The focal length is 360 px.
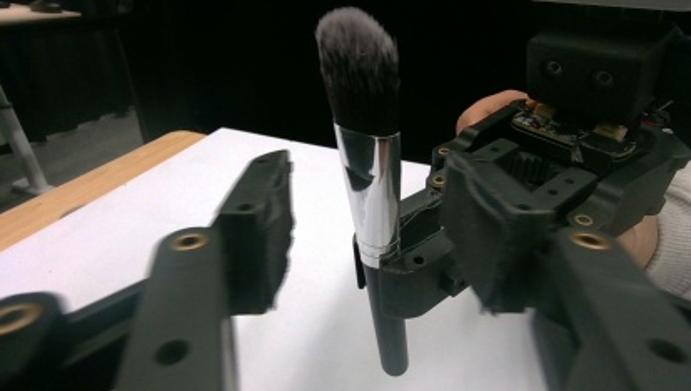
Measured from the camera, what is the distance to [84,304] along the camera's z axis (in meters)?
0.28

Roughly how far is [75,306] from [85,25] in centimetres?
119.0

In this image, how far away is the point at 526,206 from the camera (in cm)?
7.6

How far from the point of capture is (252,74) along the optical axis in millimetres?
1080

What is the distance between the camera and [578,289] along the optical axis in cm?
6.2

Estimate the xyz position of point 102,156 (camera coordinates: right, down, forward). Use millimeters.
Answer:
(-1287, -209, 1902)

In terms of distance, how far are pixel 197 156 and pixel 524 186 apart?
45.7 cm

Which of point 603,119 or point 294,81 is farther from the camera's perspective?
point 294,81

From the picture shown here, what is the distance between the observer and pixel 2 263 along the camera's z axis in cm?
32.0

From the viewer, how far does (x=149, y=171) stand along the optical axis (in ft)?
1.56

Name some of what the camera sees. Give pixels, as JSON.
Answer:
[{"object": "makeup brush", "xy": [369, 194]}]

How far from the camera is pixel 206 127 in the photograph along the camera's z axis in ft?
4.19

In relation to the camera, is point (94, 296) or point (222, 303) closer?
point (222, 303)

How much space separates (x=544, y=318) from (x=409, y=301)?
1.79 inches

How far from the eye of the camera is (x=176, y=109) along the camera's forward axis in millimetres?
1299

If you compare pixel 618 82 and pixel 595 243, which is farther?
pixel 618 82

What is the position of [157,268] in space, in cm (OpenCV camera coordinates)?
(-3.5, 1.3, 6.7)

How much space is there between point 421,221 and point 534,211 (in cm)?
6.4
